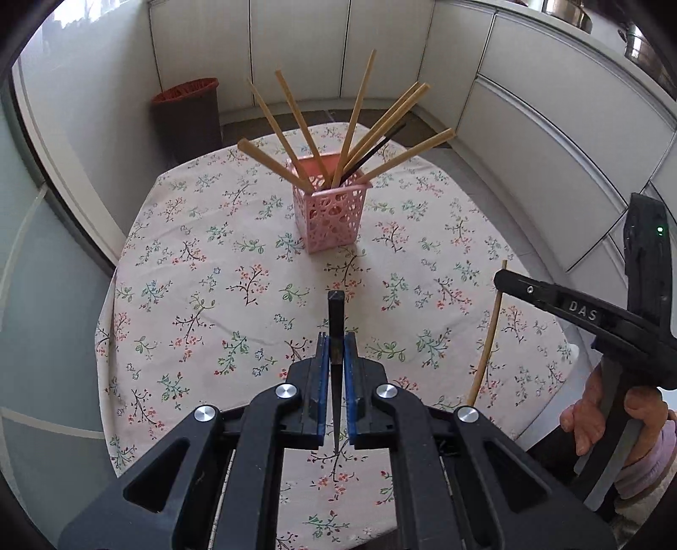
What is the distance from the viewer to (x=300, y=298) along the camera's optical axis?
300 mm

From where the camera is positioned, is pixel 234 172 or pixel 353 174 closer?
pixel 353 174

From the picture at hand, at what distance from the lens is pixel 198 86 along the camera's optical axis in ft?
2.305

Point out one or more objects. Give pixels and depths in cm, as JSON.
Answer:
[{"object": "black chopstick", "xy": [336, 315], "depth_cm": 11.8}, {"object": "pink perforated holder", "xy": [332, 211], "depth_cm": 28.3}, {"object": "round table", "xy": [190, 262], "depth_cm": 31.2}, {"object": "brown bin", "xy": [185, 114], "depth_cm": 63.5}]

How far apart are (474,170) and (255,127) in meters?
0.974

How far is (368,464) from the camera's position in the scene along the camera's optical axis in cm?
20.9

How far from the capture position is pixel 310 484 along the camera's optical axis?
19.4cm

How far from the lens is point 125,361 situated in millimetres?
228

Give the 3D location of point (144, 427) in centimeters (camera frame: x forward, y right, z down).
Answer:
(19.3, -21.7, 16.8)

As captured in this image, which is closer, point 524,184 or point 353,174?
point 353,174

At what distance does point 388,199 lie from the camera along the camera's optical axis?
15.73 inches

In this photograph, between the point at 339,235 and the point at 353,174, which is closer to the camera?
the point at 353,174

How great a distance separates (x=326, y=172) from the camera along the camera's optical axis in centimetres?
30.0

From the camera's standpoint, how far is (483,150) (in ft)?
2.700

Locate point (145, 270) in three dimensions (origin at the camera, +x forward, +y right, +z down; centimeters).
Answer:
(29.9, -27.6, -1.0)

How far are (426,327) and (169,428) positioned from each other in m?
0.316

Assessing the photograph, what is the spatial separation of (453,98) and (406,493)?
1243 mm

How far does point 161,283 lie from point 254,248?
0.458ft
